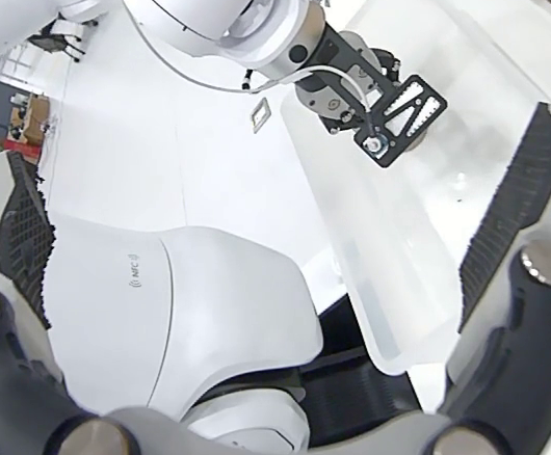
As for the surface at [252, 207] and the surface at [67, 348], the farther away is the surface at [252, 207].
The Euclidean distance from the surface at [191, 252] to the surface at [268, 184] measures 1.33 m.
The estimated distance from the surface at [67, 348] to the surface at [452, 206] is 0.36 m.
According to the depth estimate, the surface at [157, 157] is 2.92 m from the camera.
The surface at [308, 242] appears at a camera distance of 1.62 m.
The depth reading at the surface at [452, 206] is 0.45 m.
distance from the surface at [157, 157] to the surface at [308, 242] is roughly 1.60 m
